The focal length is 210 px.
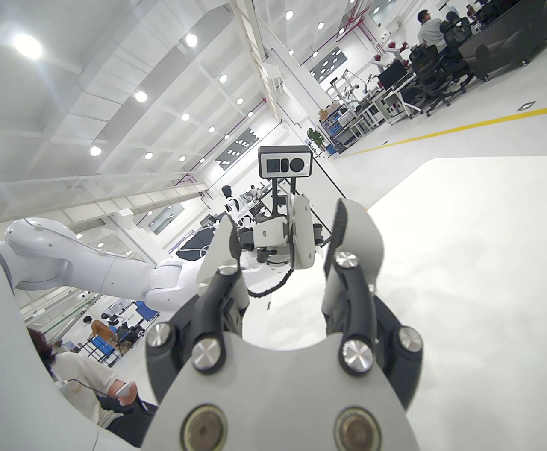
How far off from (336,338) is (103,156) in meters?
5.961

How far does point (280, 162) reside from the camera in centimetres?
27.0

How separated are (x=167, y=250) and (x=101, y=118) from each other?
3.913m

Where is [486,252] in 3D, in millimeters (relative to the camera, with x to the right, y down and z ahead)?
(259, 45, 244)

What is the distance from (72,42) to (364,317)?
4.207 m

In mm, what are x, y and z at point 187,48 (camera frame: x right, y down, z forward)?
(-1804, -3321, 3832)

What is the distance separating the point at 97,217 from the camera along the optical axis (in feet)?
14.493

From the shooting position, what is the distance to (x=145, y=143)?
4.978 m

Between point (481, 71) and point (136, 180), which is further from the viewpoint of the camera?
point (136, 180)

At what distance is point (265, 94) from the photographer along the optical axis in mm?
6142

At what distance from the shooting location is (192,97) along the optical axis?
16.121 feet

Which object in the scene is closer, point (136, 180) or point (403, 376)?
point (403, 376)

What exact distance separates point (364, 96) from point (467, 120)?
375.4cm

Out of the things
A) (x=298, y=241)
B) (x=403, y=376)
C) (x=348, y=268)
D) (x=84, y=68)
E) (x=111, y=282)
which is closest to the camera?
(x=403, y=376)

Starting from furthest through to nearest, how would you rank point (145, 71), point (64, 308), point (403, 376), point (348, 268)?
point (64, 308) > point (145, 71) > point (348, 268) > point (403, 376)

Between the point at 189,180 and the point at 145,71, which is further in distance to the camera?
the point at 189,180

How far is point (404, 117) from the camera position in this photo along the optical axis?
4477 mm

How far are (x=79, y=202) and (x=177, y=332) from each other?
5.968 m

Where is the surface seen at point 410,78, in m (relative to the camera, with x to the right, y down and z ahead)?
(2.449, -2.560, 3.677)

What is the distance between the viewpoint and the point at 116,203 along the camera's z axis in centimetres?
500.3

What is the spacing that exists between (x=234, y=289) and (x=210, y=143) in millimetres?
6992

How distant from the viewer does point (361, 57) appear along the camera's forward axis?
5.726 m

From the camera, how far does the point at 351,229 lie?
10.4 centimetres
